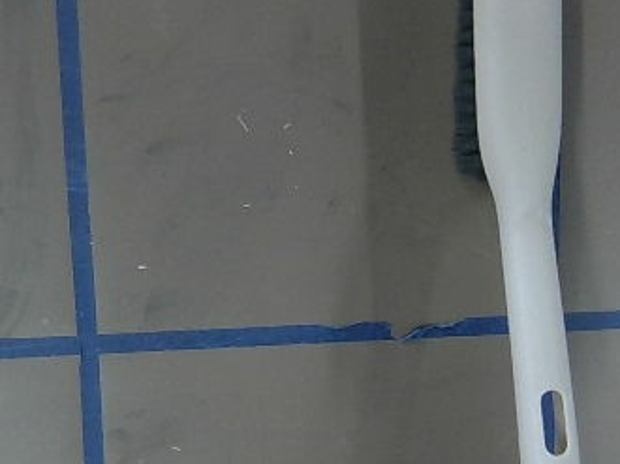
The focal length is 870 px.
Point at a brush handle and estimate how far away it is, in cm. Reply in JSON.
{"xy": [527, 237], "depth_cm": 38.7}
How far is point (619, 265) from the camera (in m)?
0.455
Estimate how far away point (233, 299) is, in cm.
43.6
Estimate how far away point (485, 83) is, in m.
0.387
